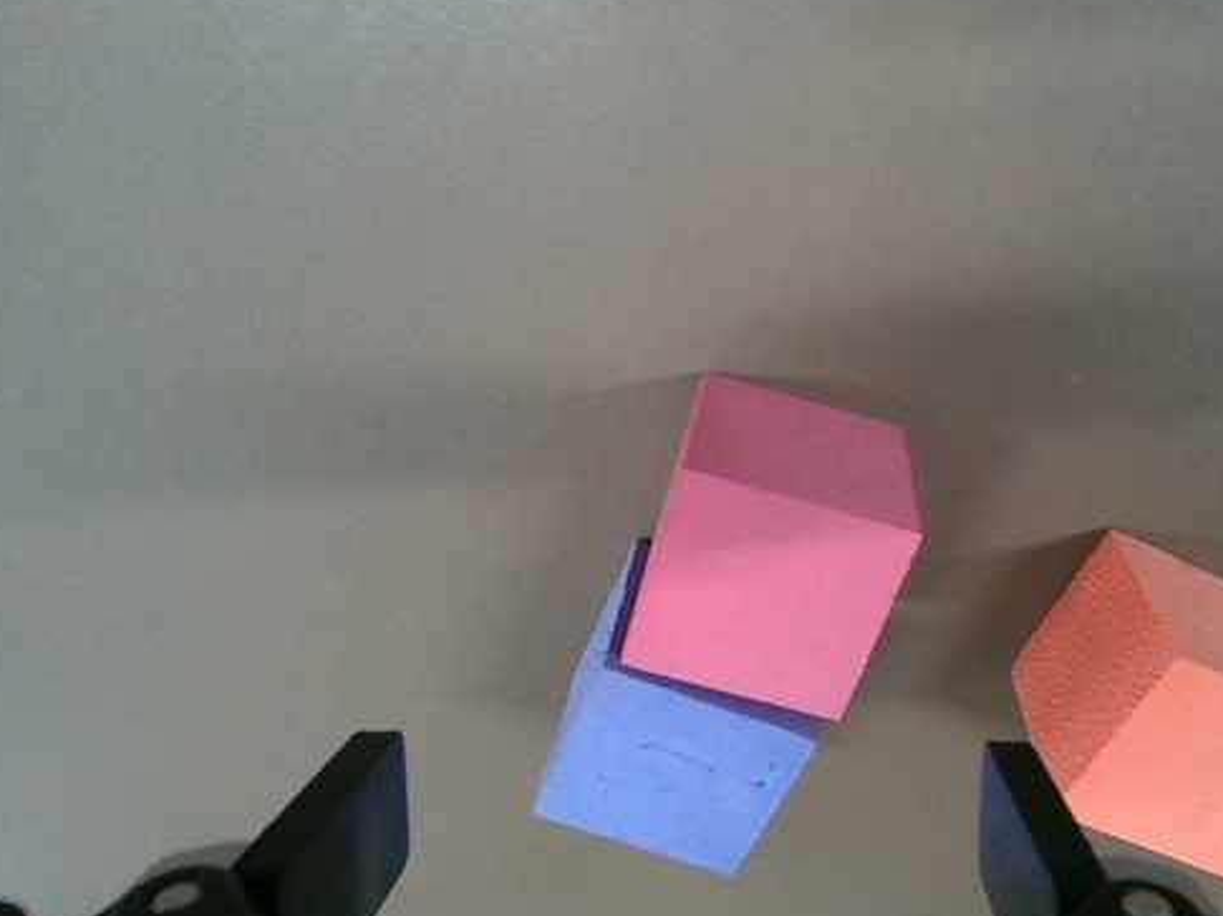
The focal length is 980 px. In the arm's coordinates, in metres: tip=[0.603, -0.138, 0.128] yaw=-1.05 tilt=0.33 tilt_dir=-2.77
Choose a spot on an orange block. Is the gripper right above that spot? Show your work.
Orange block: pixel (1194, 725)
Spot straight below the gripper: (728, 552)
Offset right in the picture ≈ 0.119 m
Offset up in the picture ≈ -0.052 m
Picture right, in the arm's axes = (cos(yaw), sin(yaw)) = (cos(-1.05), sin(-1.05)) = (0.498, -0.867)
Picture up, in the arm's axes = (-sin(yaw), cos(yaw)) = (0.867, 0.498)
Move = offset right × picture right + offset up × picture up = 0.119 × (0.498, -0.867) + (-0.052) × (0.867, 0.498) = (0.014, -0.129) m
Goal = tip + move = (0.603, -0.138) + (0.014, -0.129) = (0.617, -0.267) m
Length of the move = √(0.014² + (-0.129)²) = 0.130 m
Lined up (within 0.02 m)? 0.130 ≥ 0.02, so no
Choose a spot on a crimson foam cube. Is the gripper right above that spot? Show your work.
Crimson foam cube: pixel (790, 533)
Spot straight below the gripper: (728, 552)
Offset right in the picture ≈ 0.015 m
Offset up in the picture ≈ 0.005 m
Picture right, in the arm's axes = (cos(yaw), sin(yaw)) = (cos(-1.05), sin(-1.05)) = (0.498, -0.867)
Picture up, in the arm's axes = (-sin(yaw), cos(yaw)) = (0.867, 0.498)
Move = offset right × picture right + offset up × picture up = 0.015 × (0.498, -0.867) + 0.005 × (0.867, 0.498) = (0.012, -0.011) m
Goal = tip + move = (0.603, -0.138) + (0.012, -0.011) = (0.615, -0.149) m
Length of the move = √(0.012² + (-0.011)²) = 0.016 m
Lined up (within 0.02 m)? 0.016 < 0.02, so yes
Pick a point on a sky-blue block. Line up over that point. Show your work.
Sky-blue block: pixel (666, 768)
Spot straight below the gripper: (728, 552)
Offset right in the picture ≈ -0.019 m
Offset up in the picture ≈ -0.070 m
Picture right, in the arm's axes = (cos(yaw), sin(yaw)) = (cos(-1.05), sin(-1.05)) = (0.498, -0.867)
Picture up, in the arm's axes = (-sin(yaw), cos(yaw)) = (0.867, 0.498)
Move = offset right × picture right + offset up × picture up = -0.019 × (0.498, -0.867) + (-0.070) × (0.867, 0.498) = (-0.070, -0.018) m
Goal = tip + move = (0.603, -0.138) + (-0.070, -0.018) = (0.533, -0.156) m
Length of the move = √((-0.070)² + (-0.018)²) = 0.072 m
Lined up already (within 0.02 m)? 0.072 ≥ 0.02, so no
